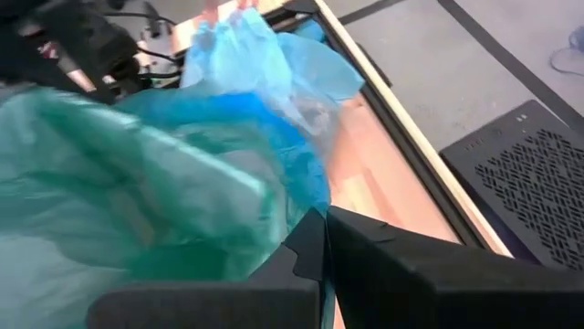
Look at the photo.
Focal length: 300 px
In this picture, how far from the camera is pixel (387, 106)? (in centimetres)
~45.6 centimetres
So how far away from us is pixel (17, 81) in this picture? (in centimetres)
~18.6 centimetres
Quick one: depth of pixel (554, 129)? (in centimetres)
~60.0 centimetres
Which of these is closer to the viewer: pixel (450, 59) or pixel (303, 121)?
pixel (303, 121)
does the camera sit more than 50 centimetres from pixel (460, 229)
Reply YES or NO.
NO
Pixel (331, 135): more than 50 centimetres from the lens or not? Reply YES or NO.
NO
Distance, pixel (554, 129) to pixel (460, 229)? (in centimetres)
~43.0 centimetres
